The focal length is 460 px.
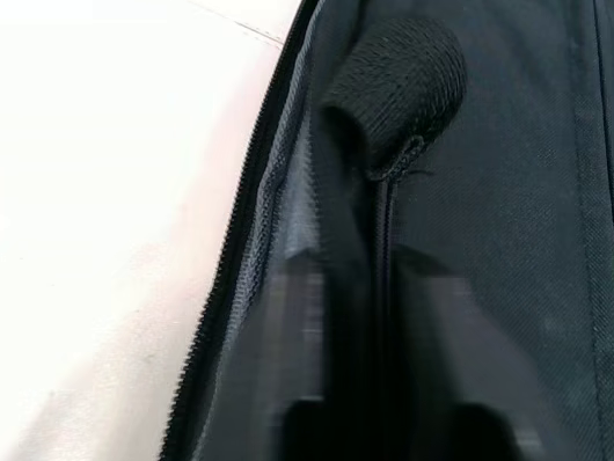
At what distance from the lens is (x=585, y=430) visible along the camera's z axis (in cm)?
10.1

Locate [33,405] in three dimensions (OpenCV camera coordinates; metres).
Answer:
(-0.061, 0.039, 0.101)

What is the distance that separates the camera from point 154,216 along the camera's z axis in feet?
0.410

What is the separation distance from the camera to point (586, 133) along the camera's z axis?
0.145 meters

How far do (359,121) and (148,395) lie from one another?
0.079m

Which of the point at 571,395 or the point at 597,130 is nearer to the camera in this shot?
the point at 571,395

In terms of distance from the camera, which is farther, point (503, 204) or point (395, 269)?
point (503, 204)

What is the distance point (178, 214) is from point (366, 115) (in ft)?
0.201

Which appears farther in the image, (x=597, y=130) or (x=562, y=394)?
(x=597, y=130)

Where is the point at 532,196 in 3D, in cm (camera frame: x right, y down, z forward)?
(6.3, -0.9, 12.5)

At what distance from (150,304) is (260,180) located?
0.042 metres

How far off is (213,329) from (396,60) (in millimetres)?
70

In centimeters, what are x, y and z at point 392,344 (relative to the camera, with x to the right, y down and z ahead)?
(1.4, 1.9, 7.5)

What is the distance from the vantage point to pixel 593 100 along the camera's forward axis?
0.154 m

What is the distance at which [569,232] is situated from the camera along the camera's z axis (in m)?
0.124

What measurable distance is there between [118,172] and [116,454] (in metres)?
0.073

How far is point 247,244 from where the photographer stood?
103mm

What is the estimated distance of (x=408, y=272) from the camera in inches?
3.13

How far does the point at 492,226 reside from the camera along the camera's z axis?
0.116m

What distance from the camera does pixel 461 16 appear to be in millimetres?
151
